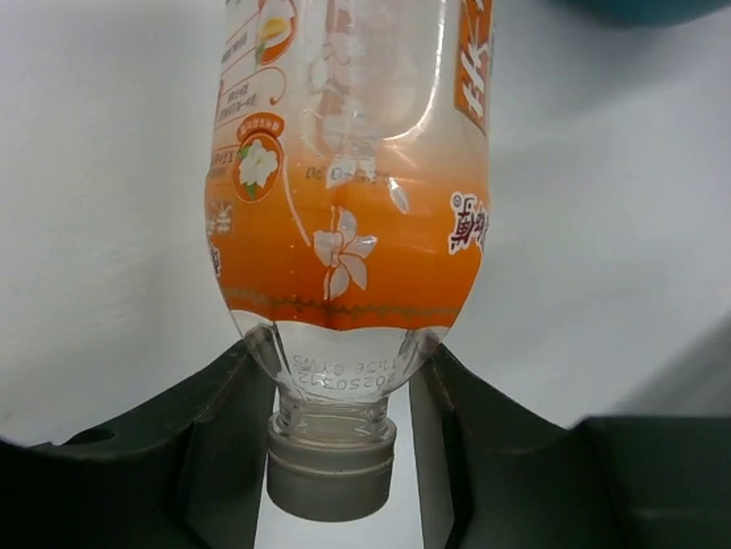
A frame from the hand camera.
Question: quick check: point x=558, y=181 or point x=224, y=188 closer to cam? Return JSON.
Answer: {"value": "point x=224, y=188"}

Question: Tell me if point x=126, y=428 is beyond 6cm from the camera. Return JSON.
Answer: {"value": true}

Question: Is point x=701, y=345 less than 80cm away from where the picture was taken? Return JSON.
Answer: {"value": true}

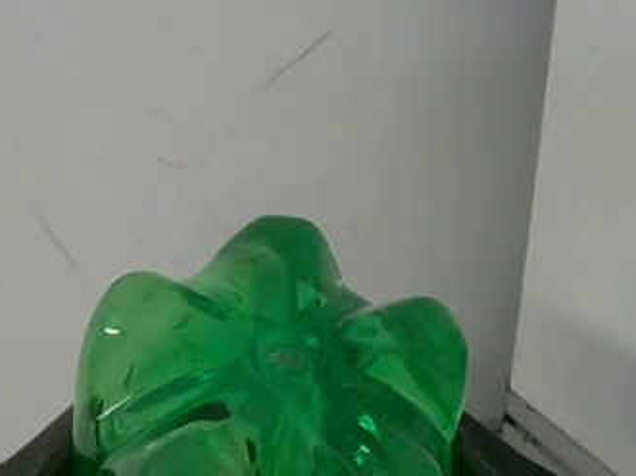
Question: quick check: point x=440, y=129 or point x=615, y=423 closer to cam? Return JSON.
Answer: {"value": "point x=615, y=423"}

Question: Tell me if point x=346, y=169 is beyond 30cm from the camera. Return JSON.
Answer: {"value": true}

Question: Is point x=585, y=171 less than 32cm away from where the picture was taken? Return JSON.
Answer: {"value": false}

